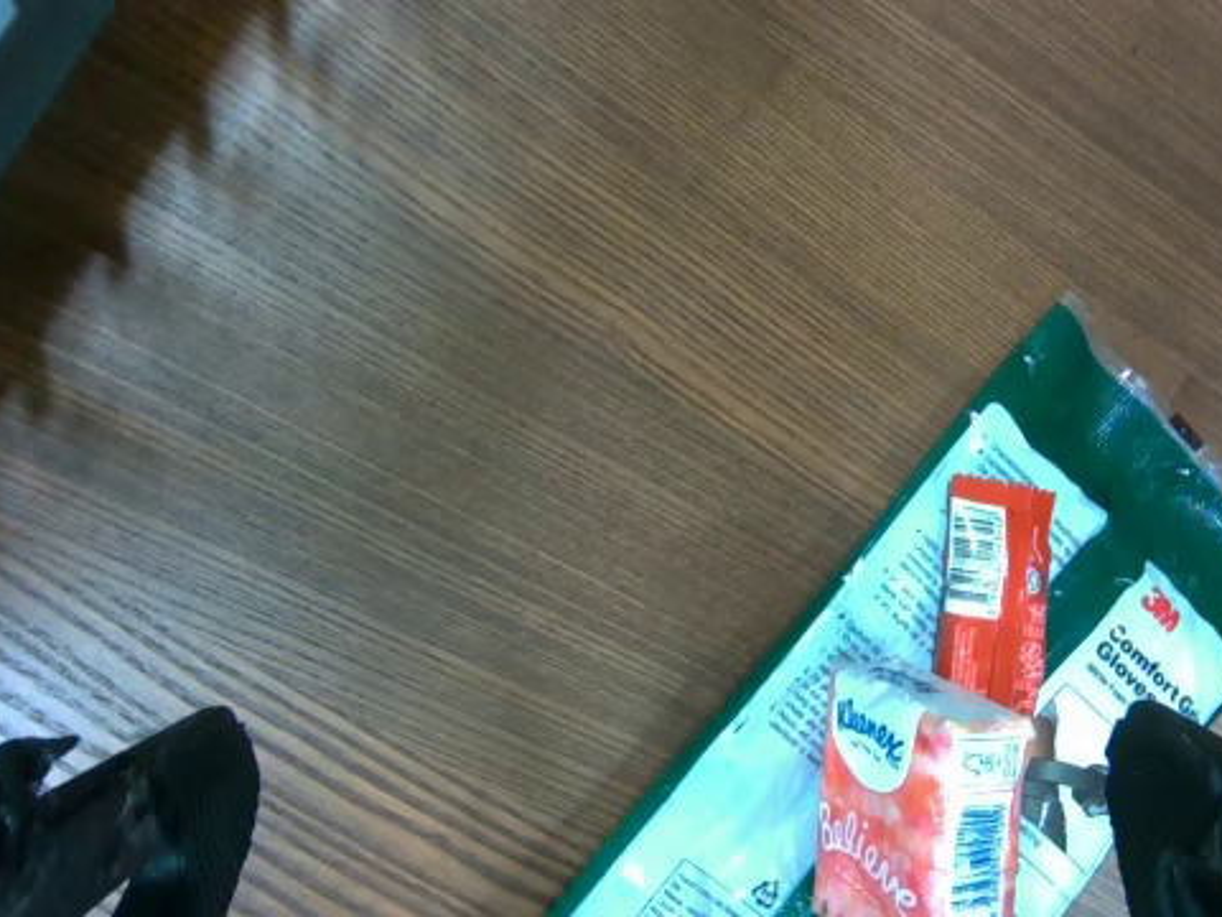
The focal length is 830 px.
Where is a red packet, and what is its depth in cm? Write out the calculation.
Pixel: (999, 551)
Edge pixels: (946, 591), (1045, 600)
Span in pixels = √((1045 - 946)² + (600 - 591)²) = 99 px
True span ≈ 2.8 cm
Depth = focal length × true span / span in pixels = 830 × 2.8 / 99 = 23.5 cm
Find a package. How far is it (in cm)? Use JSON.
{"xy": [925, 752], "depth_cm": 18.8}
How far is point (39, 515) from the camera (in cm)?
20.2
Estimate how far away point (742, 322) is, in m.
0.238
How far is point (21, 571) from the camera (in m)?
0.202
